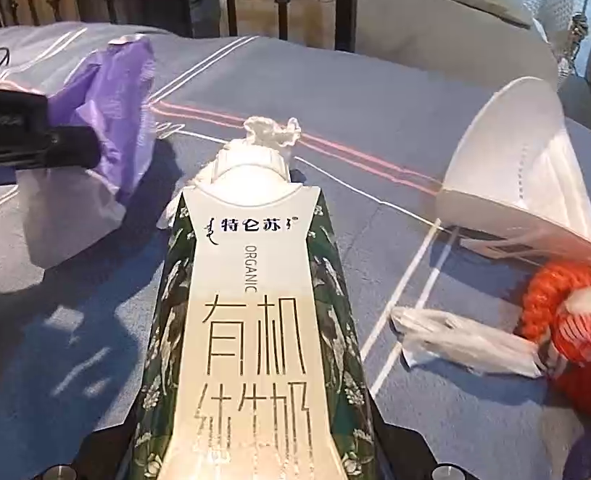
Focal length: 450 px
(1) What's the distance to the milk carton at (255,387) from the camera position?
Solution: The milk carton at (255,387) sits about 85 mm away.
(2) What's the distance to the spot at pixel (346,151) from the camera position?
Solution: The spot at pixel (346,151) sits about 345 mm away.
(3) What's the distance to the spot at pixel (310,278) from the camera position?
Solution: The spot at pixel (310,278) sits about 110 mm away.
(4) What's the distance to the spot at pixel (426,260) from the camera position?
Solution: The spot at pixel (426,260) sits about 260 mm away.
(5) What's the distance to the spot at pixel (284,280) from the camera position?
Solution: The spot at pixel (284,280) sits about 107 mm away.
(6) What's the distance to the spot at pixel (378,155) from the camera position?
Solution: The spot at pixel (378,155) sits about 341 mm away.
